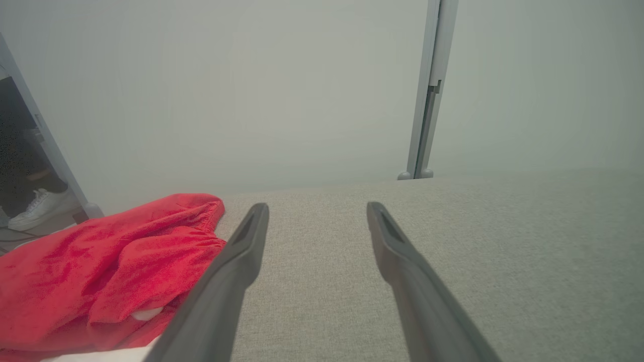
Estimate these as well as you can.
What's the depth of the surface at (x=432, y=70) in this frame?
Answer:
It's 64.6 centimeters away.
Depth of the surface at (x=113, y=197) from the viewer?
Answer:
Estimated at 71.1 centimeters.
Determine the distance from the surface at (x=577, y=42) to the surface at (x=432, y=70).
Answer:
roughly 39.9 centimeters
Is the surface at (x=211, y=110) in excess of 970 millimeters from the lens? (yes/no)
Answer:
No.
